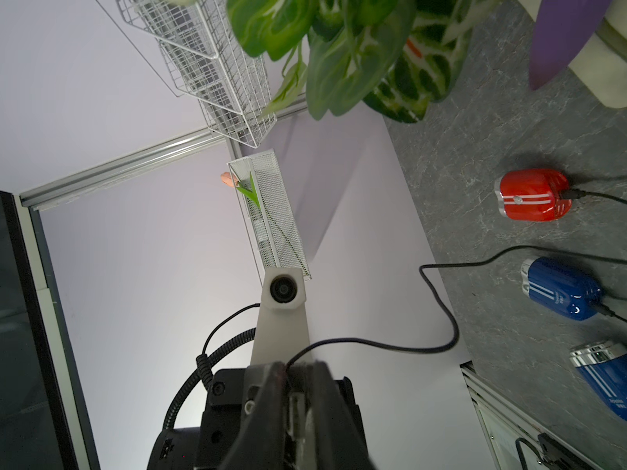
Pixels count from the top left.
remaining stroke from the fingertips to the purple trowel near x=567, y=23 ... 21 cm
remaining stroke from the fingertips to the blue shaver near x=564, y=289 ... 17 cm
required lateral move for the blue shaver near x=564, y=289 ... Right
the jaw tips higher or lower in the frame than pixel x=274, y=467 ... Higher
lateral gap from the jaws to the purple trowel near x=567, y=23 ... 23 cm right
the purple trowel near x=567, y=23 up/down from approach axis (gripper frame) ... 13 cm up
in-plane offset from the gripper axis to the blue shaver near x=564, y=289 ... 29 cm right / 9 cm down
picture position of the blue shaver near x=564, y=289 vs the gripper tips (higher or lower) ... Higher
